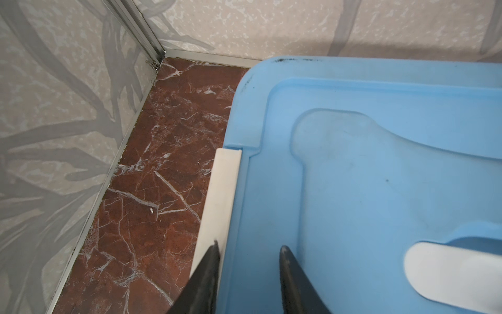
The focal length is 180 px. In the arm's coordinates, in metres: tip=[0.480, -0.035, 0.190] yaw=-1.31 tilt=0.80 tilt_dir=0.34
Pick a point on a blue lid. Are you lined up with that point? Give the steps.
Blue lid: pixel (368, 142)
Going straight down, the gripper lands at: (248, 258)
Offset right in the picture ≈ 0.074 m
Offset up in the picture ≈ 0.059 m
Picture right, in the arm's axes = (cos(yaw), sin(yaw)) = (cos(-1.31), sin(-1.31)) = (0.258, -0.966)
Picture up, in the arm's axes = (-sin(yaw), cos(yaw)) = (0.966, 0.258)
Move = offset right × picture right + offset up × picture up = 0.074 × (0.258, -0.966) + 0.059 × (0.966, 0.258) = (0.076, -0.056) m
Goal = tip + move = (0.480, -0.035) + (0.076, -0.056) = (0.556, -0.091) m
Length of the move = √(0.076² + (-0.056)²) = 0.094 m
Lined up (within 0.02 m)? 0.094 ≥ 0.02, so no
